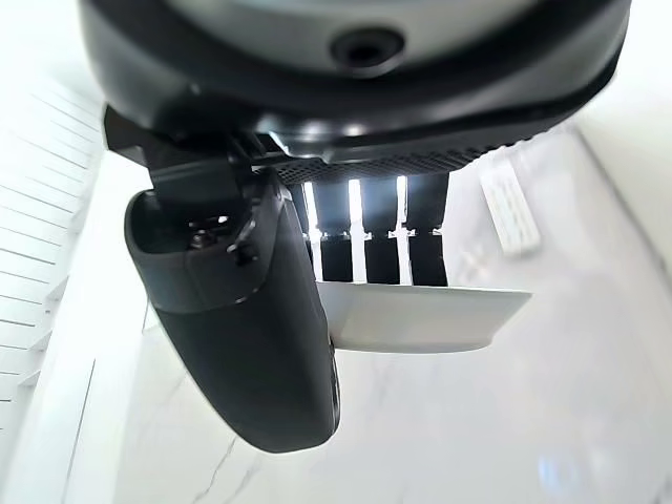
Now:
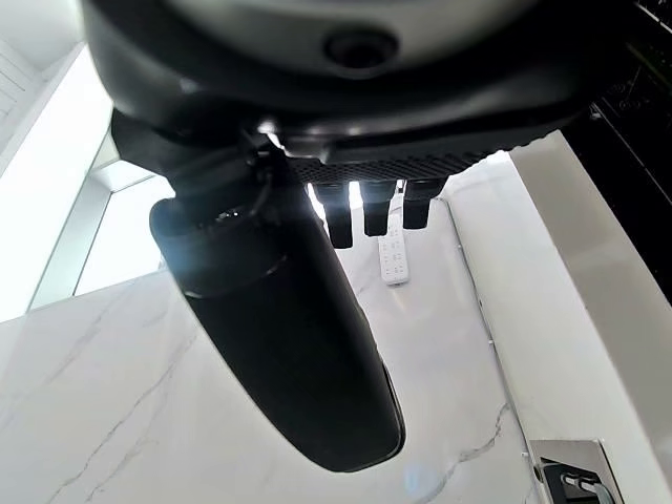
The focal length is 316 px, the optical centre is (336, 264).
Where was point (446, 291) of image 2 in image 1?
[606, 251]
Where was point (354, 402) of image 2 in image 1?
on the gripper
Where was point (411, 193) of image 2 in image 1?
moved
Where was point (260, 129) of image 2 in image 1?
on the gripper
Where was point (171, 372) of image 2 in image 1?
hidden
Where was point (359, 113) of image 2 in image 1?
on the gripper
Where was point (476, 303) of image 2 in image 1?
[658, 262]
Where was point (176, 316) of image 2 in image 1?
hidden
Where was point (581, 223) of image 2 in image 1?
out of view
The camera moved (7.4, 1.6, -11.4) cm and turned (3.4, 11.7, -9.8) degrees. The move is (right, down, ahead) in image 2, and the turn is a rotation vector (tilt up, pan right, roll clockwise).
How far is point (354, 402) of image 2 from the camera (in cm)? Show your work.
In image 1: it moves with the camera, so can't triangulate
Estimated depth ~ 6.5 cm
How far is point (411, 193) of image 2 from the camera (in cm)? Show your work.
In image 1: it moved, so can't triangulate
Estimated depth ~ 13.3 cm
